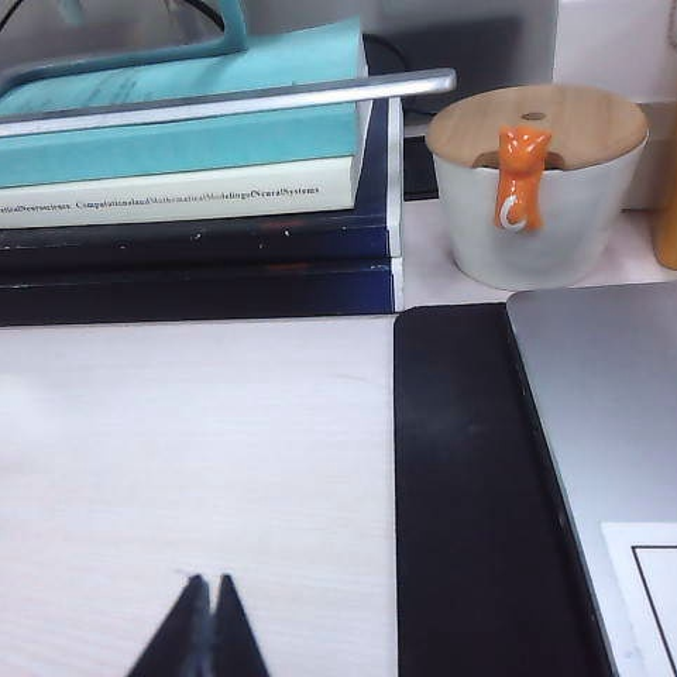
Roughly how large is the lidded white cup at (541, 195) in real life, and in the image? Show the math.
Physical size ≈ 10.9 cm
Edges: (533, 87), (549, 287)
Size in pixels = √((549 - 533)² + (287 - 87)²) = 201 px
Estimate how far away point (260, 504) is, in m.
0.263
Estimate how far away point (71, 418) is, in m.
0.322
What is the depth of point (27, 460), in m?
0.302
